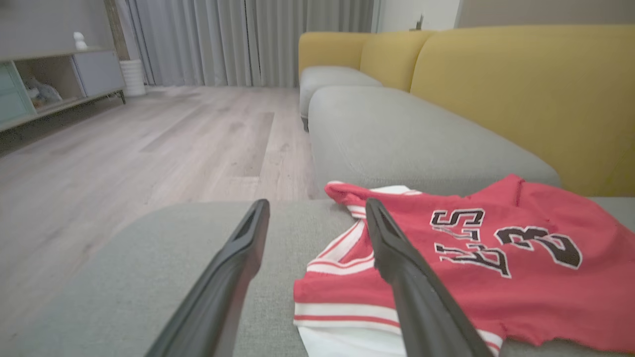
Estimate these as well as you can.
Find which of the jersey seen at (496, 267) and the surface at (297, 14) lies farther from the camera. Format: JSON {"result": "surface at (297, 14)"}
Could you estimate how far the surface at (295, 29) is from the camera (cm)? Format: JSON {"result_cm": 297.2}
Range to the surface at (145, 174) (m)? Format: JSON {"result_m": 1.142}
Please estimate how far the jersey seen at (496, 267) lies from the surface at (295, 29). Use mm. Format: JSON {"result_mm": 3473}
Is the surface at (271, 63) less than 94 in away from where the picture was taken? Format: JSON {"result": false}
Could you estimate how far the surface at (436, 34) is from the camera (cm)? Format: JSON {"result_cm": 125.2}
